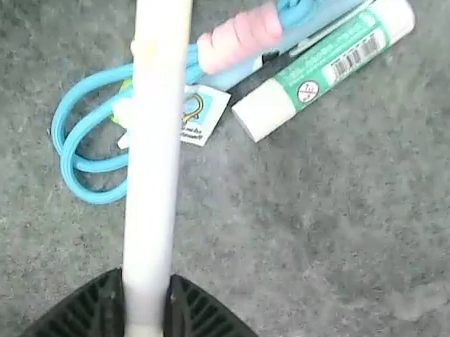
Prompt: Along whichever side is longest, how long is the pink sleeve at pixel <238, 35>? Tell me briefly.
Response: It measures roughly 3.1 centimeters.

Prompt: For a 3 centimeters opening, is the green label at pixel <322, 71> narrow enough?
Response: Yes.

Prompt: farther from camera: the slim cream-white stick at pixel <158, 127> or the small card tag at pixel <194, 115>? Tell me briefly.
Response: The small card tag is the farther one.

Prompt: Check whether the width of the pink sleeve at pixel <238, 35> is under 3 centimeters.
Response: Yes.

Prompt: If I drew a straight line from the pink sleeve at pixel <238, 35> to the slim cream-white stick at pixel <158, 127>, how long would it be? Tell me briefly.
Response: roughly 6.9 centimeters

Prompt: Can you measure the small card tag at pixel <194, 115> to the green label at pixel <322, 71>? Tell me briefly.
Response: Approximately 5.7 centimeters.

